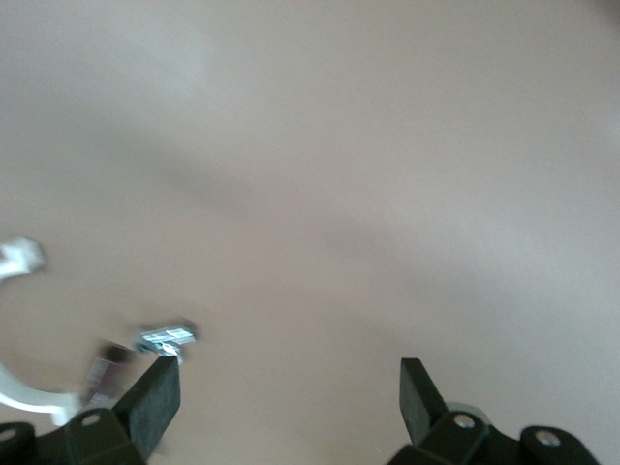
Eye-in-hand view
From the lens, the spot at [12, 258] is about 36.2 cm away.
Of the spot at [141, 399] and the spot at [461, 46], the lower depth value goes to the spot at [141, 399].
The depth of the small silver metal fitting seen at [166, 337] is 38.0 cm.
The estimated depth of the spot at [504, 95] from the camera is 34.9 cm.
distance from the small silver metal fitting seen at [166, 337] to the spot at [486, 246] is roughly 33.8 cm
